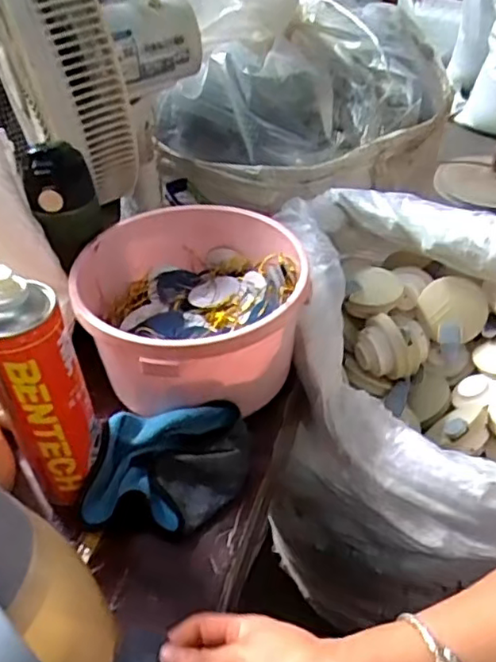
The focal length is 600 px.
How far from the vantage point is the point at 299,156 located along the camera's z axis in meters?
0.959

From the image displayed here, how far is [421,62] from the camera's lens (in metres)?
1.048

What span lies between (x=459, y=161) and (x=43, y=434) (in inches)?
88.07

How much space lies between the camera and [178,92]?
0.983 metres

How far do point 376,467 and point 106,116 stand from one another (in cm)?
47.3

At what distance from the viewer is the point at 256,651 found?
36.4 centimetres

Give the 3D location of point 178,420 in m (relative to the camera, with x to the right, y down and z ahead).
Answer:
(-0.064, 0.082, 0.548)

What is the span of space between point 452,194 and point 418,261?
1.490 m

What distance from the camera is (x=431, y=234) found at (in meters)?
0.767

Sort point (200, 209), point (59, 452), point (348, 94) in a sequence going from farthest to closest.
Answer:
point (348, 94) > point (200, 209) > point (59, 452)

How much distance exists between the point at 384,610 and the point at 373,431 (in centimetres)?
33.9

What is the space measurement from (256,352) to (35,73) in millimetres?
388

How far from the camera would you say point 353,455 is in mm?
565

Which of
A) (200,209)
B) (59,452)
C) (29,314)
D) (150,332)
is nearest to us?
(29,314)

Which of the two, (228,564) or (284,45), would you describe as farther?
(284,45)

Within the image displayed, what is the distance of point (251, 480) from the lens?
54.0 cm

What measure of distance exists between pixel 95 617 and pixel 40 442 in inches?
6.07

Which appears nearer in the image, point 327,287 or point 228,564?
point 228,564

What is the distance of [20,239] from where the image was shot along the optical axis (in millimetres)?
568

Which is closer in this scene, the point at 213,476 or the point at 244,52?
the point at 213,476

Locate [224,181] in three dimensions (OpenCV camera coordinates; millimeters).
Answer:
(-37, -235, 955)

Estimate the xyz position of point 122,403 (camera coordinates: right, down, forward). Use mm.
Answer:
(-128, 75, 614)

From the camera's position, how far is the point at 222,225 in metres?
0.643
